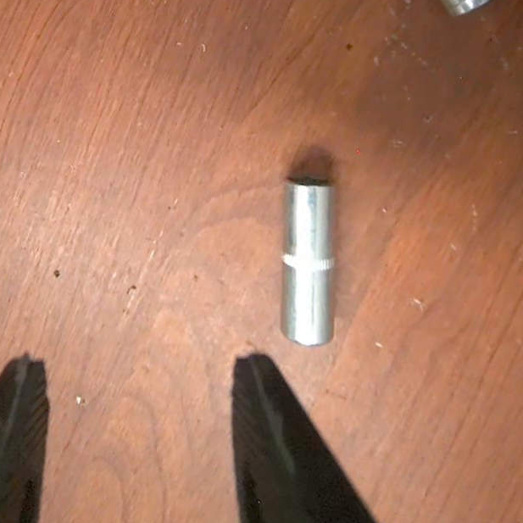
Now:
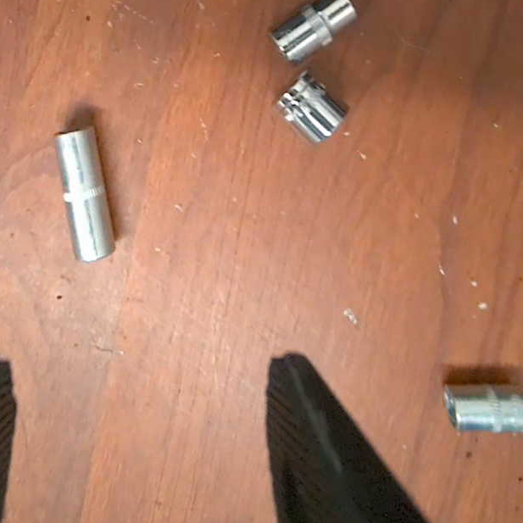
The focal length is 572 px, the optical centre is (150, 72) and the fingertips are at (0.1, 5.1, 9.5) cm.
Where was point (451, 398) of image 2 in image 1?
out of view
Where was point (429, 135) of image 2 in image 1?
out of view
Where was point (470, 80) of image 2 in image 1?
out of view
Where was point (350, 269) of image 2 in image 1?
out of view
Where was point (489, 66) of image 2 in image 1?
out of view
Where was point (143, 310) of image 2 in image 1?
[344, 409]
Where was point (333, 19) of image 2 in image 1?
out of view
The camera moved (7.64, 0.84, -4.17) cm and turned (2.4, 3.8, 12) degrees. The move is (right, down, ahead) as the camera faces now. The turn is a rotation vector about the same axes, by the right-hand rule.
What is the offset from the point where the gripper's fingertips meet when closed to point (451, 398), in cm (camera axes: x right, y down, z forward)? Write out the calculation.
In image 1: out of view, so can't triangulate
Depth by eye ~ 20.5 cm
Right of the camera ~ 10.8 cm
Down from the camera ~ 11.0 cm
Offset = (right, down, depth) - fingertips = (10.8, 11.0, 20.5) - (0.1, 5.1, 9.5) = (10.7, 5.9, 11.0) cm
Between the fingers? no
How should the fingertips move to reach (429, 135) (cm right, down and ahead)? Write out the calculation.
In image 1: out of view, so can't triangulate
Depth by eye ~ 21.2 cm
Right of the camera = (x - centre x) * depth / focal length = (429 - 150) * 21.2 / 572 = 10.3 cm
Down from the camera = (y - centre y) * depth / focal length = (135 - 72) * 21.2 / 572 = 2.3 cm
Offset = (right, down, depth) - fingertips = (10.3, 2.3, 21.2) - (0.1, 5.1, 9.5) = (10.2, -2.8, 11.7) cm
Between the fingers? no
